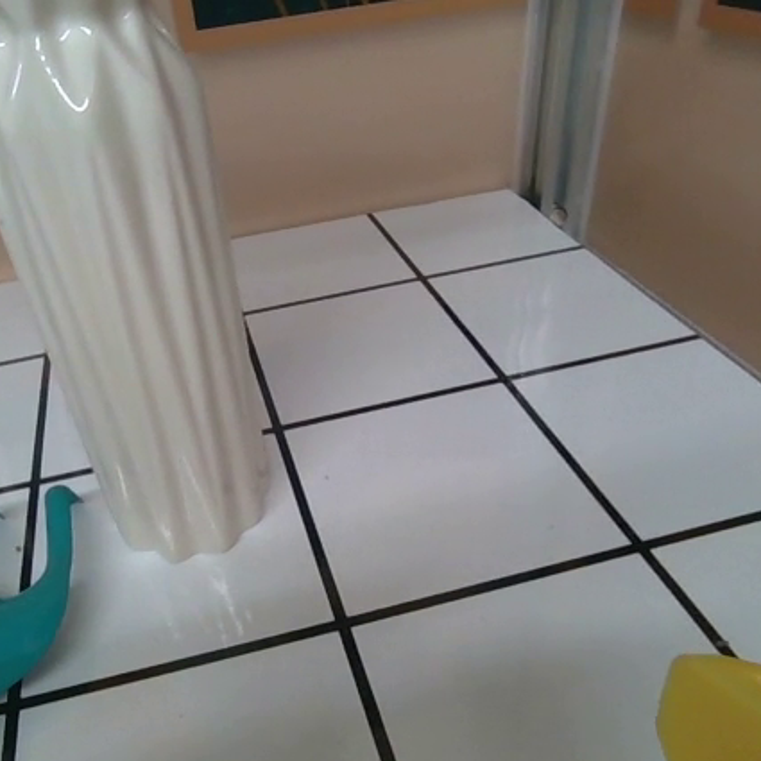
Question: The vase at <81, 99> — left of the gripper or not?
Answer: Yes.

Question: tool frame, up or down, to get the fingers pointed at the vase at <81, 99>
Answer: Up.

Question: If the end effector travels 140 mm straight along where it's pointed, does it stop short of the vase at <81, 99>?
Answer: No.

